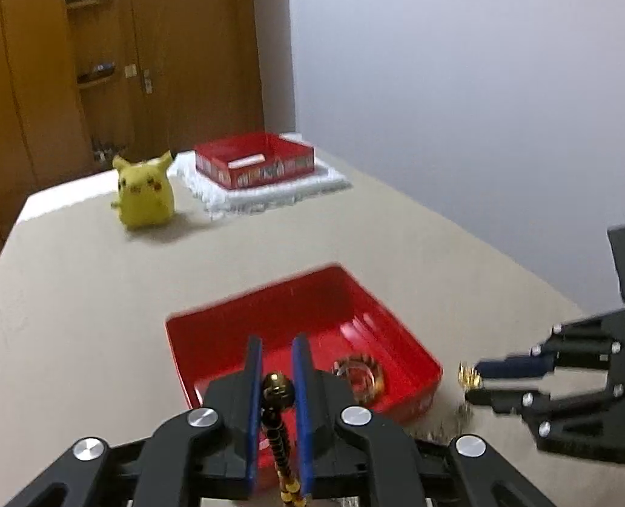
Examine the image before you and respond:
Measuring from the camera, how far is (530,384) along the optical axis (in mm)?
403

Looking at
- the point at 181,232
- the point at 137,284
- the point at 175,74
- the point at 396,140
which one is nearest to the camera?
the point at 137,284

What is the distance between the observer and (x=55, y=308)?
0.52 metres

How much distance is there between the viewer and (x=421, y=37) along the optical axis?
1.25 metres

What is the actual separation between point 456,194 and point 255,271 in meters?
1.08

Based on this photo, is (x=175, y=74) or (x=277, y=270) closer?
(x=277, y=270)

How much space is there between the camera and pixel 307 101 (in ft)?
7.15

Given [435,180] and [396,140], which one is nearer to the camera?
[435,180]

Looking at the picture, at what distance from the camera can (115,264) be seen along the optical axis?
633 mm

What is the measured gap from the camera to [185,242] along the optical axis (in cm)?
69.4

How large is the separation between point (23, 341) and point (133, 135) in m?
2.02

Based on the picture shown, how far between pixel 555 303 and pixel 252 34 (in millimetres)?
2734

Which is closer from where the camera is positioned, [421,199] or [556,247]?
[556,247]

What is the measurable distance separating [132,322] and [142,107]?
91.89 inches

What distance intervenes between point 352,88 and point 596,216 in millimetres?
1310

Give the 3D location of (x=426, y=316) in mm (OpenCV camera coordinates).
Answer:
(168, 91, 522)

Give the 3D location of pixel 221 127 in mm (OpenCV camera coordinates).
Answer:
(-691, -984, 2709)

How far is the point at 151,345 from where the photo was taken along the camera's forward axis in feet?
1.54

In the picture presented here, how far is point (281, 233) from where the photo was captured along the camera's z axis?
720 mm

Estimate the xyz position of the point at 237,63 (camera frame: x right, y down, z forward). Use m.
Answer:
(-0.546, -1.448, 2.515)

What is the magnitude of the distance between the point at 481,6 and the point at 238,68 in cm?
203.1

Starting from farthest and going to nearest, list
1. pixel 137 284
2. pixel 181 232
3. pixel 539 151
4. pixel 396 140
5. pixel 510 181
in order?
pixel 396 140 → pixel 510 181 → pixel 539 151 → pixel 181 232 → pixel 137 284

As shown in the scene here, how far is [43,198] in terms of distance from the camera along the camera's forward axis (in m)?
0.94
